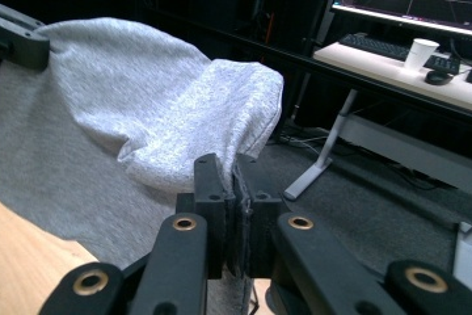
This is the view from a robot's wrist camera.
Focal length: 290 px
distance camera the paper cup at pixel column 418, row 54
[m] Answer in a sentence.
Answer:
The depth of the paper cup at pixel column 418, row 54 is 0.993 metres.
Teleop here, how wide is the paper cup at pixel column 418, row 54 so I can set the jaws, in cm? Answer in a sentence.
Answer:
For the paper cup at pixel column 418, row 54, the width is 6.8 centimetres.
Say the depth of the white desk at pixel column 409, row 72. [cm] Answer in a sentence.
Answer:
From where the picture was taken, the white desk at pixel column 409, row 72 is about 99.8 centimetres away.
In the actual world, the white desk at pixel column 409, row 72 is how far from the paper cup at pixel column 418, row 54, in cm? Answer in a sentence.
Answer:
The white desk at pixel column 409, row 72 and the paper cup at pixel column 418, row 54 are 6.9 centimetres apart.
